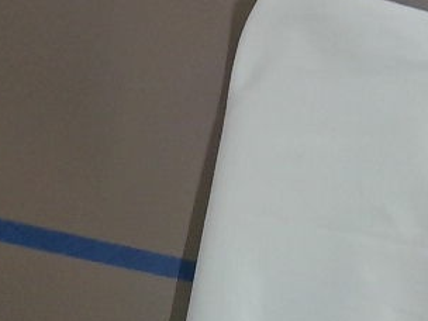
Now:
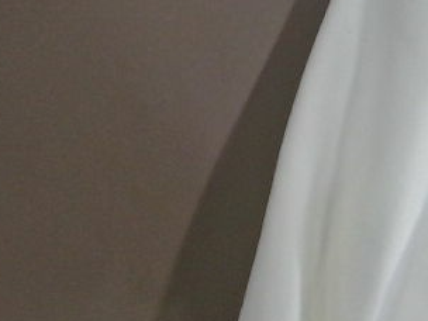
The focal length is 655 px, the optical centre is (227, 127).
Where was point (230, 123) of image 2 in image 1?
out of view
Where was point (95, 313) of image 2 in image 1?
out of view
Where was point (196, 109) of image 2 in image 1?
out of view
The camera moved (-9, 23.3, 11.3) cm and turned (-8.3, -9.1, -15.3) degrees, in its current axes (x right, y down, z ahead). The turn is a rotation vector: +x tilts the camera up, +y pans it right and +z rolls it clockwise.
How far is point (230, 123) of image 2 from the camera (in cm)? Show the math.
Match in image 1: out of view, so can't triangulate
Estimated depth ≈ 18.3 cm
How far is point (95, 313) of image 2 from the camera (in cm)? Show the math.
Match in image 1: out of view, so can't triangulate
Estimated depth ≈ 17.7 cm
